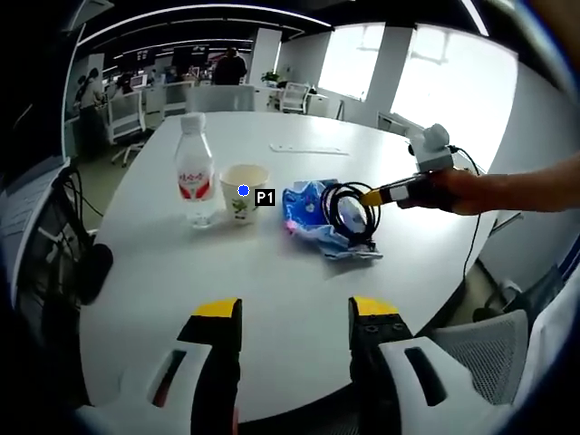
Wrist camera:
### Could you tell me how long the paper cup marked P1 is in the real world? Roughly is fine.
4 inches

